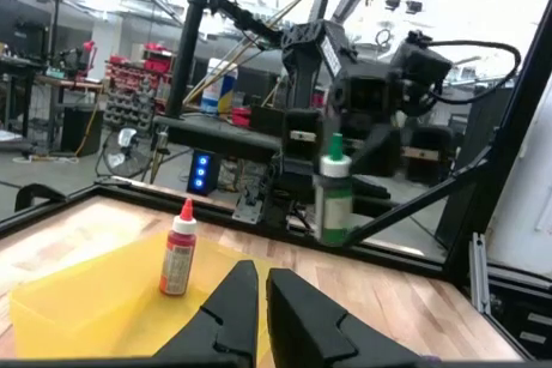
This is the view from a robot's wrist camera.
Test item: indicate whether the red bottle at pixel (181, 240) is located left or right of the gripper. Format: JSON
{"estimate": "left"}
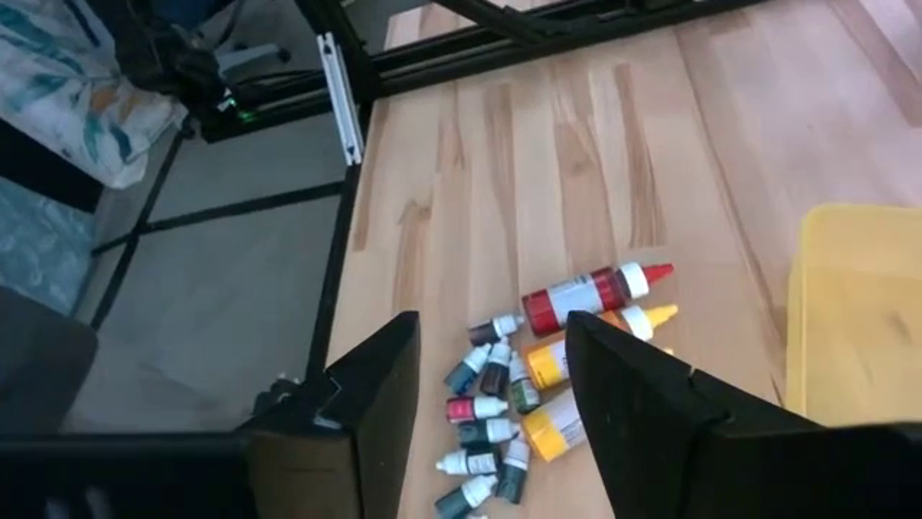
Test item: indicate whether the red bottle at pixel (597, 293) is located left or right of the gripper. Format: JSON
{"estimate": "right"}
